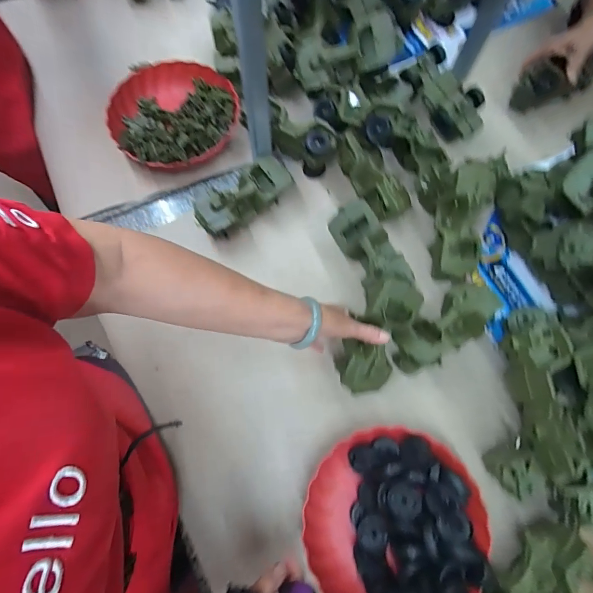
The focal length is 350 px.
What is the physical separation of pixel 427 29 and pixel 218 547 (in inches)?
43.98

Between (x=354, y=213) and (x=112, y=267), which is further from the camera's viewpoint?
(x=354, y=213)

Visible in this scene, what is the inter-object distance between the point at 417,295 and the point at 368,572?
1.260 feet

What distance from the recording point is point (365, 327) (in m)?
0.456

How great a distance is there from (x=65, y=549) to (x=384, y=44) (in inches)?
28.84

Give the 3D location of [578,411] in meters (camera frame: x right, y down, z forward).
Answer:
(0.350, 0.143, 0.434)

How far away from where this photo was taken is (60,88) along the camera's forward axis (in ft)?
3.154

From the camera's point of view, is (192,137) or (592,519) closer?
(592,519)

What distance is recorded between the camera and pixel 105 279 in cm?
30.0

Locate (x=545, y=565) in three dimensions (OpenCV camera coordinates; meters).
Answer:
(0.310, 0.334, 0.434)

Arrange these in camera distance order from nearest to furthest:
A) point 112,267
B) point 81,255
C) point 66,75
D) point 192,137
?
point 81,255
point 112,267
point 192,137
point 66,75

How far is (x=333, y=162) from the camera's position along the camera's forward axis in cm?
67.6

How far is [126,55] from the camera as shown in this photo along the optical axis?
0.913m

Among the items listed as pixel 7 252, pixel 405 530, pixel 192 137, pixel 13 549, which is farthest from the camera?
pixel 192 137

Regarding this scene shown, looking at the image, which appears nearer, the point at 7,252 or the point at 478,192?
the point at 7,252

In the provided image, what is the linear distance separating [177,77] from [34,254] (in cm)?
64.0

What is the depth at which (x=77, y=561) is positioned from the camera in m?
0.180

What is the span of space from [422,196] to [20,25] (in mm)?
1074

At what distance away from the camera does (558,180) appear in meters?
0.520

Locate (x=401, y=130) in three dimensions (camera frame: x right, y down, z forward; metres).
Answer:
(0.181, -0.285, 0.602)

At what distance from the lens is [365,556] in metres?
0.475

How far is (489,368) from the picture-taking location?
22.99 inches

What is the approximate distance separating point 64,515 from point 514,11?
4.117 ft
